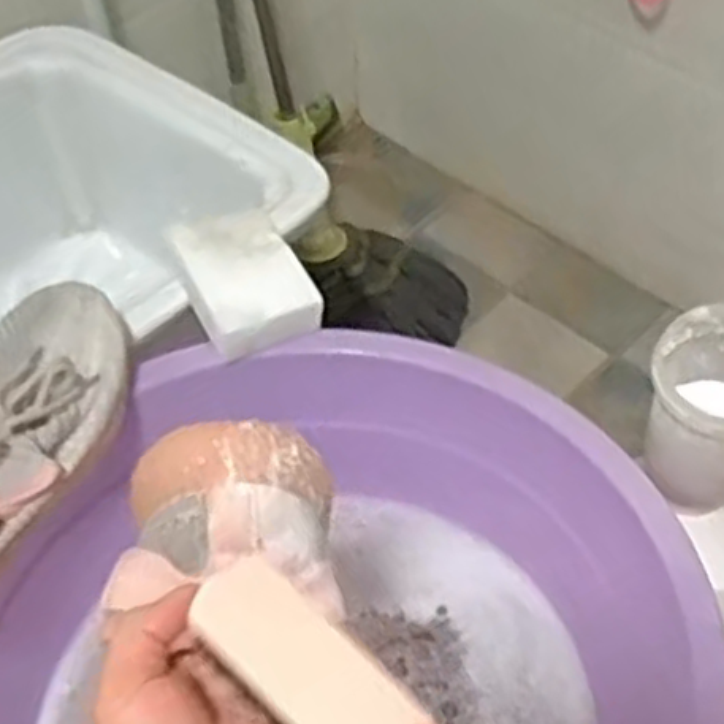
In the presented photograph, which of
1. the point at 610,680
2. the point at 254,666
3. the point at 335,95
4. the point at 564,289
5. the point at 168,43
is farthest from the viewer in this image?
the point at 335,95

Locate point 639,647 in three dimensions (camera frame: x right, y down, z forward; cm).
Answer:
(16.9, 17.3, 61.4)

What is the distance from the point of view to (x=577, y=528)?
0.665m

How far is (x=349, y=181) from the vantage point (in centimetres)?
121.6

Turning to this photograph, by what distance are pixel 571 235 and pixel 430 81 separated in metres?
0.240

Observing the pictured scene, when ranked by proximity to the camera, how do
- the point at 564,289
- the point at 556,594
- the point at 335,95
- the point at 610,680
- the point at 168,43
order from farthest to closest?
the point at 335,95
the point at 564,289
the point at 168,43
the point at 556,594
the point at 610,680

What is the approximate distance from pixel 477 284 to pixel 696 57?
1.071ft

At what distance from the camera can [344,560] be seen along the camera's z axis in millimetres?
734

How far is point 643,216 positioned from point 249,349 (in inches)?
23.52

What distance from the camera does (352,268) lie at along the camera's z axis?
1.136m

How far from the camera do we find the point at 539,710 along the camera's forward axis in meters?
0.659

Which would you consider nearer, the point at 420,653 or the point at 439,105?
the point at 420,653

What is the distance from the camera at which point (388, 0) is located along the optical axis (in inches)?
47.84

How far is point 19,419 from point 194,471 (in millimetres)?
223

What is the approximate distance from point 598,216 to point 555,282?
3.43 inches

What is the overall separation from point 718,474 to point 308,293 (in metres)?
0.284

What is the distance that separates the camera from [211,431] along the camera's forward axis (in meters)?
0.430

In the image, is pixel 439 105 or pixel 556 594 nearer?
pixel 556 594

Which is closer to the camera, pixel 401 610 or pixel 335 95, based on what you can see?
pixel 401 610

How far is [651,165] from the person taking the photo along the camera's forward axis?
1.081 meters

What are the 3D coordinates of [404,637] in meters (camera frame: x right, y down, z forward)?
(0.029, 0.187, 0.697)

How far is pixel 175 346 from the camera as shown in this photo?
70.1 cm

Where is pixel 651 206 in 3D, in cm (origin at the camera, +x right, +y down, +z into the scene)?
(30.7, -16.4, 110.7)
